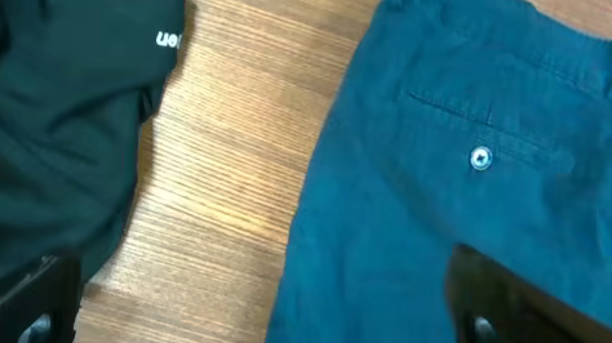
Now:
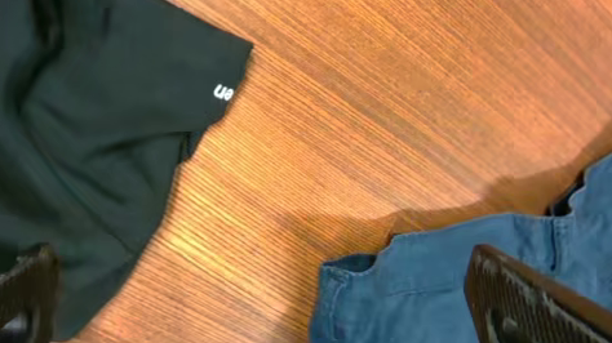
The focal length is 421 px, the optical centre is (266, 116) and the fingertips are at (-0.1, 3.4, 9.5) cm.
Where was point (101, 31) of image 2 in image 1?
[40, 14]
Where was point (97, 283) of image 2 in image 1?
[86, 240]
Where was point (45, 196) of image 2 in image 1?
[22, 171]
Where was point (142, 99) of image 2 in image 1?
[93, 65]
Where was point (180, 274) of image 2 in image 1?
[174, 224]
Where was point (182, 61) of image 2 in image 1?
[119, 21]
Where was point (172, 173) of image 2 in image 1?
[137, 127]
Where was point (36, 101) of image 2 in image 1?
out of view
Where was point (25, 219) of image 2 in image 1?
[7, 196]
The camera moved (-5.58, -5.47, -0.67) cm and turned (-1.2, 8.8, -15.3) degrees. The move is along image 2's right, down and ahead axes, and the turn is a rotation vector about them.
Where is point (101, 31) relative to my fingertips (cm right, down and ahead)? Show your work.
In image 1: (40, 14)
Lens distortion: small
Corrected for the turn = (40, 14) rotated by (1.2, -8.8, 15.3) degrees = (-11, -77)
Disparity in x = -11 - 101 = -112 px
Pixels from centre = -11 - 266 = -277 px
Depth = (focal length * move right - pixels from centre * move ahead) / disparity = (421 * (-5.58) - (-277) * (-0.67)) / (-112) = (-2349.18 - 185.59) / (-112) = -2534.77 / (-112) = 22.6 cm
Right of the camera = (x - centre x) * depth / focal length = (101 - 266) * 22.6 / 421 = -8.9 cm
Down from the camera = (y - centre y) * depth / focal length = (31 - 116) * 22.6 / 421 = -4.6 cm
Offset = (right, down, depth) - fingertips = (-8.9, -4.6, 22.6) - (-0.1, 3.4, 9.5) = (-8.8, -8.0, 13.1) cm
Is that point where the fingertips would close? no
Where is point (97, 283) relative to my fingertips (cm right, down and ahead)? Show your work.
In image 1: (86, 240)
Lens distortion: small
Corrected for the turn = (86, 240) rotated by (1.2, -8.8, 15.3) degrees = (-23, 176)
Disparity in x = -23 - 97 = -120 px
Pixels from centre = -23 - 266 = -289 px
Depth = (focal length * move right - pixels from centre * move ahead) / disparity = (421 * (-5.58) - (-289) * (-0.67)) / (-120) = (-2349.18 - 193.63) / (-120) = -2542.81 / (-120) = 21.2 cm
Right of the camera = (x - centre x) * depth / focal length = (97 - 266) * 21.2 / 421 = -8.5 cm
Down from the camera = (y - centre y) * depth / focal length = (283 - 116) * 21.2 / 421 = 8.4 cm
Offset = (right, down, depth) - fingertips = (-8.5, 8.4, 21.2) - (-0.1, 3.4, 9.5) = (-8.4, 5.0, 11.7) cm
Is that point where the fingertips would close? no
